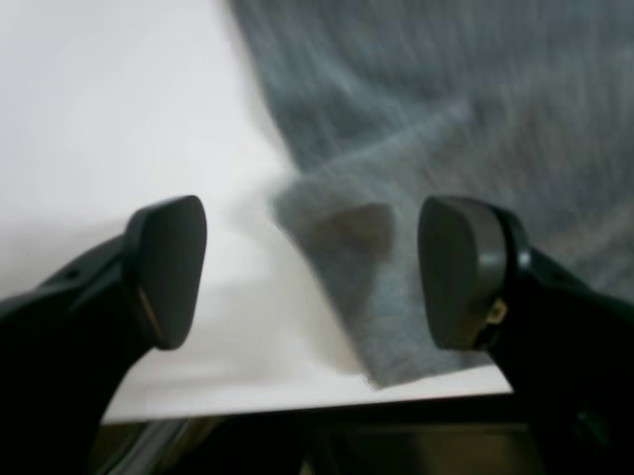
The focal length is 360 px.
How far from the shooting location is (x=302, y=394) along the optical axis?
0.650ft

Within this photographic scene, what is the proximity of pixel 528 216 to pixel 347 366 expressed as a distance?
0.359 feet

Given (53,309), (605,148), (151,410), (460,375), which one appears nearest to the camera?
(53,309)

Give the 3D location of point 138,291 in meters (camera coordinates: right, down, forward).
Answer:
(-0.038, 0.011, 0.076)

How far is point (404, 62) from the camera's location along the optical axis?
5.18 inches

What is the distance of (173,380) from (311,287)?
0.127 meters

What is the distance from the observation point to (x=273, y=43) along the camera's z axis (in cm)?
14.4

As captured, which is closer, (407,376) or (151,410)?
(407,376)

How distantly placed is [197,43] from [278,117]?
0.158ft

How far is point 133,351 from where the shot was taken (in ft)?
0.258

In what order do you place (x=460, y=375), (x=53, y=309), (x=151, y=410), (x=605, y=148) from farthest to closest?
1. (x=151, y=410)
2. (x=460, y=375)
3. (x=605, y=148)
4. (x=53, y=309)

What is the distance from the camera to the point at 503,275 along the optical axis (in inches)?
2.81

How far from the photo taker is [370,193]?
0.489ft

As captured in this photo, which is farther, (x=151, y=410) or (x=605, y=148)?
(x=151, y=410)

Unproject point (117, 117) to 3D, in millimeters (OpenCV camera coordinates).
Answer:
(-100, -60, 182)

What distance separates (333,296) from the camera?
0.172m

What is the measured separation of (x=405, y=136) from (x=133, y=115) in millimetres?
132

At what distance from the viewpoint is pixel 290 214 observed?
0.540 feet

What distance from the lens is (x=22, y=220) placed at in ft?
0.729

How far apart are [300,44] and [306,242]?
82mm

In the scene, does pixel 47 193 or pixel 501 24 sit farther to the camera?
pixel 47 193

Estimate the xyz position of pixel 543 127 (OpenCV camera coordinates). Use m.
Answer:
(0.078, -0.038, 0.123)

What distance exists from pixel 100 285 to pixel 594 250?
0.158 meters
